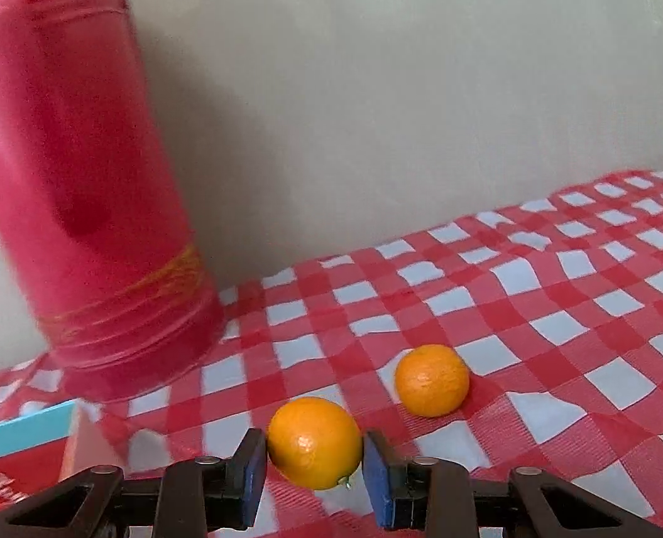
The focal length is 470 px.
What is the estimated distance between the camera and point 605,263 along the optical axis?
33.3cm

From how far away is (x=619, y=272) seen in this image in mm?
320

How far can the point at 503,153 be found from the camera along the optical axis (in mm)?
476

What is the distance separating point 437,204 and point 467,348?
9.10 inches

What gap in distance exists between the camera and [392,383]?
0.268 metres

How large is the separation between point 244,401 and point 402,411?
10.1cm

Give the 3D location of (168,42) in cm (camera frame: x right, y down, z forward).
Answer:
(-14.3, -20.9, 37.0)

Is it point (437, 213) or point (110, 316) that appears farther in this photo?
point (437, 213)

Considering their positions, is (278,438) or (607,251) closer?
(278,438)

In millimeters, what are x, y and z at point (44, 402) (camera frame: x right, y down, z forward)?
(-233, 101, 317)

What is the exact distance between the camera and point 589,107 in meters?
0.475

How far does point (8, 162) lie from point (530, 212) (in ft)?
1.488

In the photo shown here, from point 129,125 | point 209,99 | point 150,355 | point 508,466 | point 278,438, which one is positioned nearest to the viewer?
point 278,438

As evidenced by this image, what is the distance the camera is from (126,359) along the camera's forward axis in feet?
0.988

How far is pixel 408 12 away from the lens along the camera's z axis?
1.325ft

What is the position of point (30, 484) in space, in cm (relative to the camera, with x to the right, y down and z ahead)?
(-18.7, 12.7, 22.3)

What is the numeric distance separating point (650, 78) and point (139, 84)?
23.40 inches

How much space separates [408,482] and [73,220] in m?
0.245

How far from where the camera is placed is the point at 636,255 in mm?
335

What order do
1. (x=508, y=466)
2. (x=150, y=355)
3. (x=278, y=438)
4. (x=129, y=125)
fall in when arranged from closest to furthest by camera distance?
(x=278, y=438)
(x=508, y=466)
(x=129, y=125)
(x=150, y=355)

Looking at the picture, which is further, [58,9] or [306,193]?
[306,193]

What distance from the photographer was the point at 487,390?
0.243 metres

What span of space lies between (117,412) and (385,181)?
1.059 feet
